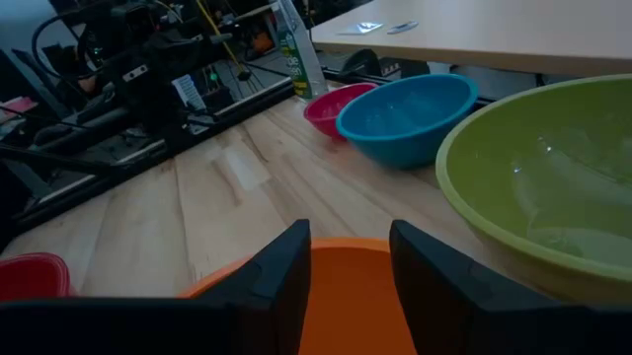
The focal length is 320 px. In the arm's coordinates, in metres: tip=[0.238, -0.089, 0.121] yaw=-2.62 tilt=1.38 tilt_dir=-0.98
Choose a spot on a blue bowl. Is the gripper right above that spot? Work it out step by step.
Blue bowl: pixel (396, 122)
Spot straight below the gripper: below the picture
Gap right in the picture ≈ 0.059 m
Gap up in the picture ≈ 0.318 m
Picture right, in the arm's axes = (cos(yaw), sin(yaw)) = (cos(-2.62), sin(-2.62)) = (-0.867, -0.498)
Picture up, in the arm's axes = (-sin(yaw), cos(yaw)) = (0.498, -0.867)
Move = gap right * picture right + gap up * picture up = 0.059 * (-0.867, -0.498) + 0.318 * (0.498, -0.867) = (0.107, -0.305) m
New position = tip + move = (0.238, -0.089) + (0.107, -0.305) = (0.345, -0.394) m
Length of the move = sqrt(0.107^2 + (-0.305)^2) = 0.323 m
Lined up (within 0.02 m)? 0.323 >= 0.02, so no
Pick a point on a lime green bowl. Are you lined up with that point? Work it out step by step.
Lime green bowl: pixel (534, 158)
Spot straight below the gripper: below the picture
Gap right in the picture ≈ 0.142 m
Gap up in the picture ≈ 0.149 m
Picture right, in the arm's axes = (cos(yaw), sin(yaw)) = (cos(-2.62), sin(-2.62)) = (-0.867, -0.498)
Picture up, in the arm's axes = (-sin(yaw), cos(yaw)) = (0.498, -0.867)
Move = gap right * picture right + gap up * picture up = 0.142 * (-0.867, -0.498) + 0.149 * (0.498, -0.867) = (-0.049, -0.200) m
New position = tip + move = (0.238, -0.089) + (-0.049, -0.200) = (0.189, -0.289) m
Length of the move = sqrt((-0.049)^2 + (-0.200)^2) = 0.206 m
Lined up (within 0.02 m)? 0.206 >= 0.02, so no
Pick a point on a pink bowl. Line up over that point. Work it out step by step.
Pink bowl: pixel (323, 108)
Spot straight below the gripper: below the picture
Gap right in the picture ≈ -0.036 m
Gap up in the picture ≈ 0.411 m
Picture right, in the arm's axes = (cos(yaw), sin(yaw)) = (cos(-2.62), sin(-2.62)) = (-0.867, -0.498)
Picture up, in the arm's axes = (-sin(yaw), cos(yaw)) = (0.498, -0.867)
Move = gap right * picture right + gap up * picture up = -0.036 * (-0.867, -0.498) + 0.411 * (0.498, -0.867) = (0.236, -0.338) m
New position = tip + move = (0.238, -0.089) + (0.236, -0.338) = (0.474, -0.427) m
Length of the move = sqrt(0.236^2 + (-0.338)^2) = 0.412 m
Lined up already (within 0.02 m)? 0.412 >= 0.02, so no
